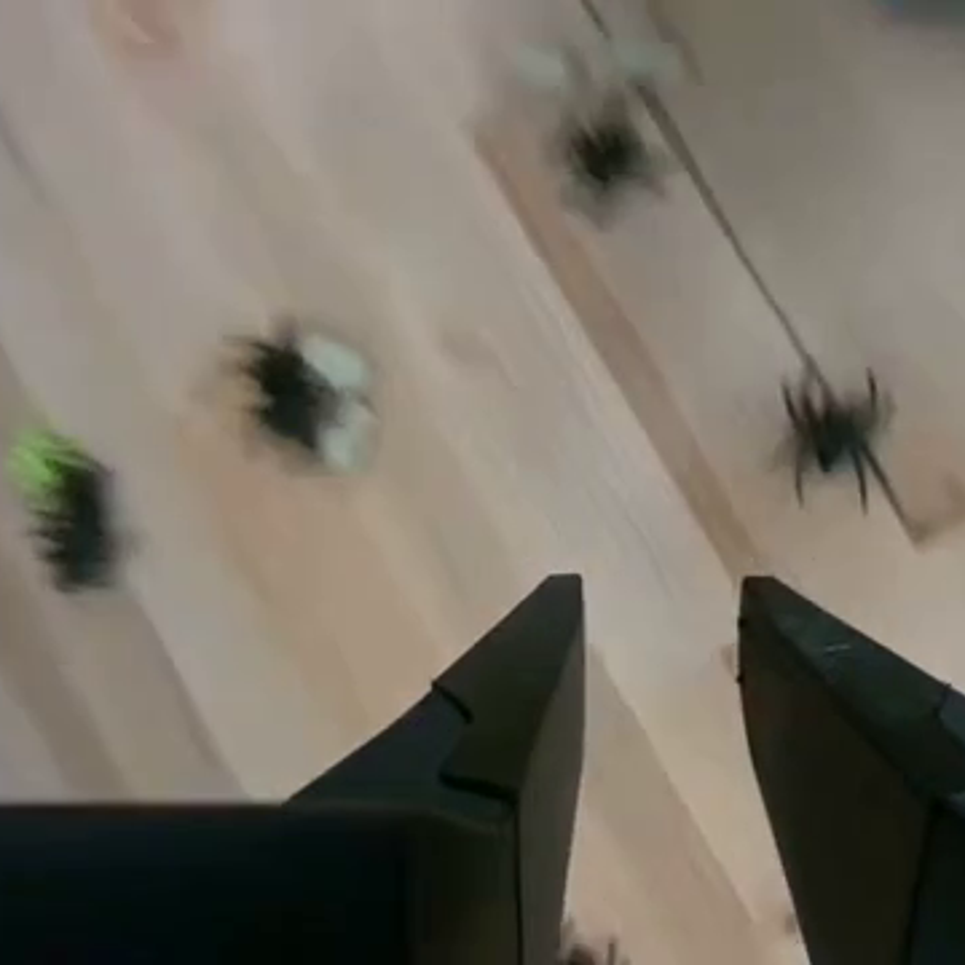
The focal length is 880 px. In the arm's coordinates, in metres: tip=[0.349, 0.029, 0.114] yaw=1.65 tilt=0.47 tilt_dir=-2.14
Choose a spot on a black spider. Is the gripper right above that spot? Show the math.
Black spider: at (832, 427)
Where the gripper would land: (816, 513)
Gap right in the picture ~ 0.003 m
Gap up in the picture ~ 0.022 m
Picture right, in the arm's axes = (cos(yaw), sin(yaw)) = (cos(1.65), sin(1.65)) = (-0.079, 0.997)
Picture up, in the arm's axes = (-sin(yaw), cos(yaw)) = (-0.997, -0.079)
Move = gap right * picture right + gap up * picture up = 0.003 * (-0.079, 0.997) + 0.022 * (-0.997, -0.079) = (-0.022, 0.001) m
New position = tip + move = (0.349, 0.029) + (-0.022, 0.001) = (0.327, 0.030) m
Distance to move = sqrt((-0.022)**2 + 0.001**2) = 0.022 m
Lined up (within 0.02 m)? 0.022 >= 0.02, so no
